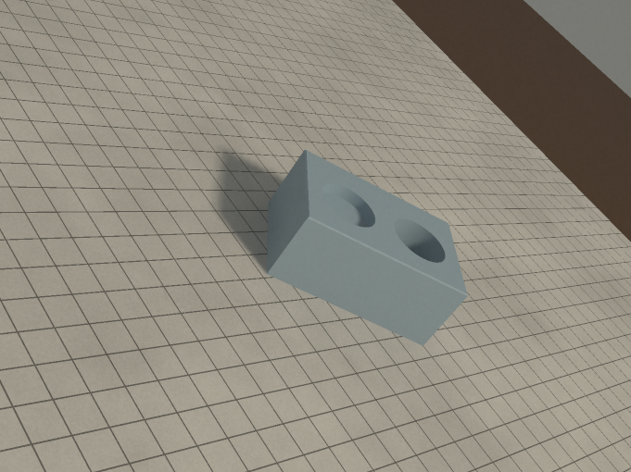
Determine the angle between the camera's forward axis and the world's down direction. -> 61°
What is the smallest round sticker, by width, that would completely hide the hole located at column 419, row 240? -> 2.2 cm
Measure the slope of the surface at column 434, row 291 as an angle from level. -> 90°
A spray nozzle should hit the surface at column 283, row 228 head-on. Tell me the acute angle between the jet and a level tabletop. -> 0°
